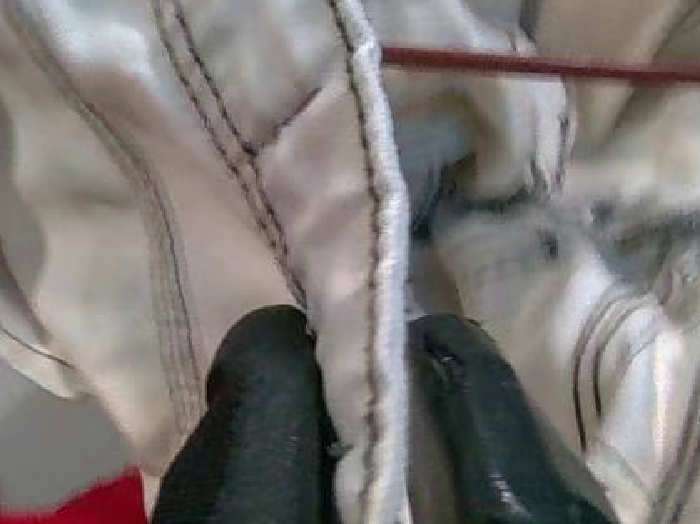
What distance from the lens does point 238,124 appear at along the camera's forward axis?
95 mm

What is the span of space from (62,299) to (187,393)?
3.5 cm

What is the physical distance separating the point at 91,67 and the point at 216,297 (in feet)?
0.141

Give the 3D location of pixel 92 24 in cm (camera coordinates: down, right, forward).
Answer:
(-3.8, -4.1, 10.6)

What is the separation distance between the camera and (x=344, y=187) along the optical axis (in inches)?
3.01

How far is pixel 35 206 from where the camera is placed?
0.458 ft

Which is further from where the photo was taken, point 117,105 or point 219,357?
point 117,105

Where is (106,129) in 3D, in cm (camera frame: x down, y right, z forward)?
(-2.3, -4.3, 11.8)

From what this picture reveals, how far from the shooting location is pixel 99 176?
128 mm

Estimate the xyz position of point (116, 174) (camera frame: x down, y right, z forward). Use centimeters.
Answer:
(-1.6, -4.4, 12.5)

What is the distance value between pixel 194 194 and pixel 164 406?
0.045m

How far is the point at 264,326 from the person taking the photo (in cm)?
7.8

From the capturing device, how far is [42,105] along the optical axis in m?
0.125

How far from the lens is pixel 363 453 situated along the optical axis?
64 mm

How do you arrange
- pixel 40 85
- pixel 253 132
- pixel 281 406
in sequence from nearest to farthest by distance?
pixel 281 406 < pixel 253 132 < pixel 40 85

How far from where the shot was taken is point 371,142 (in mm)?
74

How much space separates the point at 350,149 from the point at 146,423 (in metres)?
0.081

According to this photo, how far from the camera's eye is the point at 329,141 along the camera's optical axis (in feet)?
0.260

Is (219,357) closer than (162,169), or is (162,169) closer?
(219,357)

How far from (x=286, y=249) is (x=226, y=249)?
0.085 ft

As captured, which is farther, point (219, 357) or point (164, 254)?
point (164, 254)

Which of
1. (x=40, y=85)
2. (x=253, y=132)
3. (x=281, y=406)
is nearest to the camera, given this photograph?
(x=281, y=406)
